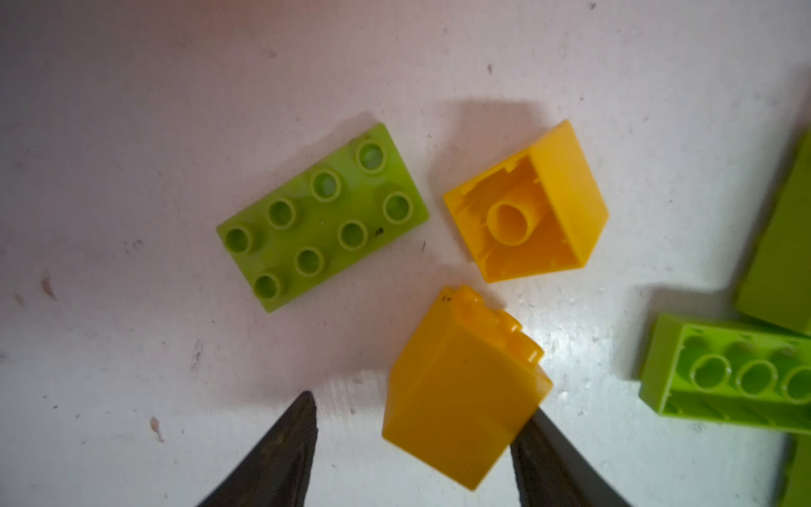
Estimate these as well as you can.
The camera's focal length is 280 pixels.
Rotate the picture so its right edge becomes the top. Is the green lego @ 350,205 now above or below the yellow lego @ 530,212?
below
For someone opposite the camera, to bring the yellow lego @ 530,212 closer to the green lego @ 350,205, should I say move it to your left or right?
right
